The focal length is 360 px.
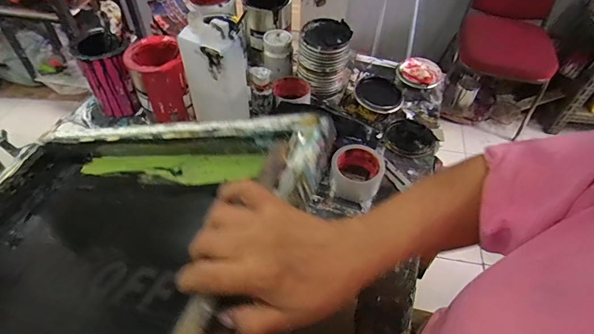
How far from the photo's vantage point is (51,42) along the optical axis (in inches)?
75.08

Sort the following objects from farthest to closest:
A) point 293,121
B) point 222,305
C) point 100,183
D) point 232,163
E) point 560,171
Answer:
1. point 100,183
2. point 232,163
3. point 293,121
4. point 560,171
5. point 222,305

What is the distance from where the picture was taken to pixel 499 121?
1986 mm

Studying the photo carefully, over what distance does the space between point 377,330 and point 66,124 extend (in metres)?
0.71

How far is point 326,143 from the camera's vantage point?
1.377ft

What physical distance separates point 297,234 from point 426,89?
68.1cm

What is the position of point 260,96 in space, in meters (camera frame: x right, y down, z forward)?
(-0.072, -0.138, 0.711)

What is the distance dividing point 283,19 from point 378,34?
1757mm

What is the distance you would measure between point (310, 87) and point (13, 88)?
2.23m

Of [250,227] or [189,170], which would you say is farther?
[189,170]

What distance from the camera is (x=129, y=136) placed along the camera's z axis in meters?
0.56

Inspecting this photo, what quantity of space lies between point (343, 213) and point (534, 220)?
349mm

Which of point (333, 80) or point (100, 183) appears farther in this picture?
point (333, 80)

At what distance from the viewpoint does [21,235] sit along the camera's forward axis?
24.00 inches

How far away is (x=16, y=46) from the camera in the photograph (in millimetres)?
1694

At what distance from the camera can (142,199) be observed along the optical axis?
0.50 m

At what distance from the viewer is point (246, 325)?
262mm

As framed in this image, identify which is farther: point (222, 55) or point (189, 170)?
point (222, 55)

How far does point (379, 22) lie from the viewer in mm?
2303

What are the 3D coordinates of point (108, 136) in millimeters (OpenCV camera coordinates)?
(-299, -48, 578)

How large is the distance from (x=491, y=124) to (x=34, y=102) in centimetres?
262.5

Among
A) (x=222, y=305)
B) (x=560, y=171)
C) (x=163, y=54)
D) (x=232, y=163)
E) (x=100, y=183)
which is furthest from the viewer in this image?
(x=163, y=54)

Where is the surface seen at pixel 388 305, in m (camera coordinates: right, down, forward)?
(0.136, 0.206, 0.540)
